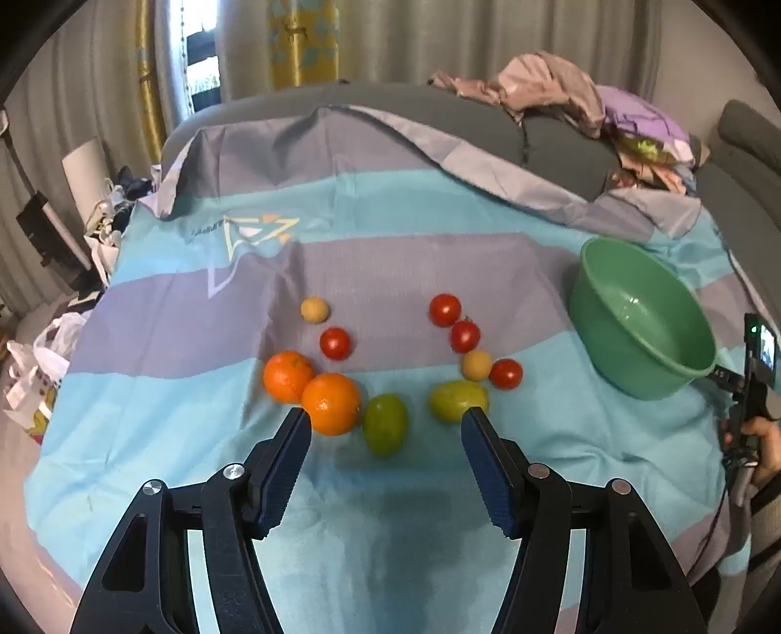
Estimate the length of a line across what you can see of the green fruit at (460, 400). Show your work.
Actual size ≈ 4.5 cm
Endpoints: (429, 408), (487, 394)
Size in the image = sqrt((487 - 429)^2 + (408 - 394)^2) = 60 px
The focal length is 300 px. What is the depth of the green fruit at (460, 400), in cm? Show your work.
Distance from the camera = focal length * actual size / size in the image = 300 * 4.5 / 60 = 22.5 cm
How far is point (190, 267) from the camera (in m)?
0.30
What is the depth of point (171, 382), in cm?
21.4
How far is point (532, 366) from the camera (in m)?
0.25
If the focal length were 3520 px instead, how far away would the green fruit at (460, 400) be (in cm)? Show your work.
Distance from the camera = focal length * actual size / size in the image = 3520 * 4.5 / 60 = 264.0 cm
